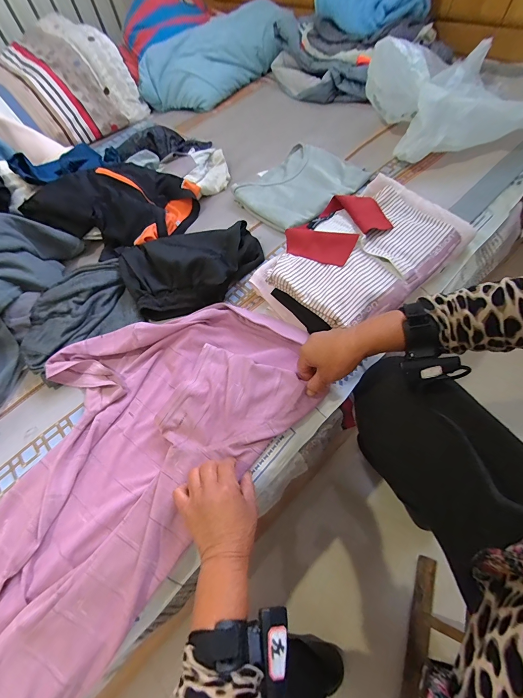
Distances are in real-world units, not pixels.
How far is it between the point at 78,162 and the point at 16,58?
2.055 feet

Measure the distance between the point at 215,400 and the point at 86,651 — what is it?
34.2 cm

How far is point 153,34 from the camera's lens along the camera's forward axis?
3.938 ft

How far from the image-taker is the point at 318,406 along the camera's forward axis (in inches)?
18.88

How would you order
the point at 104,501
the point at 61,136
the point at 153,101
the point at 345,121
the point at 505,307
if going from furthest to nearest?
1. the point at 153,101
2. the point at 61,136
3. the point at 345,121
4. the point at 104,501
5. the point at 505,307

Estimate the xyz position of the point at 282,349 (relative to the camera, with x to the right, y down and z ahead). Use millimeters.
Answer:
(35, 1, 529)

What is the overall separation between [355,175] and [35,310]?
2.353ft

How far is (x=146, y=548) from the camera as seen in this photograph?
1.358 ft

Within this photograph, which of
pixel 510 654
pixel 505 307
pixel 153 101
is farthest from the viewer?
pixel 153 101

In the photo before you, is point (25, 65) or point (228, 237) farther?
point (25, 65)

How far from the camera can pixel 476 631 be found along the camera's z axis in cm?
29.0

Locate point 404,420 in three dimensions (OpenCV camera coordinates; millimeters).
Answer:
(199, 101, 447)

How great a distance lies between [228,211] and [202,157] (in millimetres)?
181

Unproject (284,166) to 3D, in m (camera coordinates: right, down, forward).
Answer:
(0.056, -0.435, 0.766)

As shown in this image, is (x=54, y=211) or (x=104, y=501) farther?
(x=54, y=211)

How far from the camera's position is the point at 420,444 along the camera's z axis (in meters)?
0.447

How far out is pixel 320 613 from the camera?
2.352 feet

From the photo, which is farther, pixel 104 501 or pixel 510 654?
pixel 104 501

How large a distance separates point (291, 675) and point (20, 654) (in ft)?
1.524

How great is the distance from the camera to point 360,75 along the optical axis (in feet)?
2.804

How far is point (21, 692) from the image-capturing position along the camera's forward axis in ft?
1.215

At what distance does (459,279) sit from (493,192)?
0.764ft

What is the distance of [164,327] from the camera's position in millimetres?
546
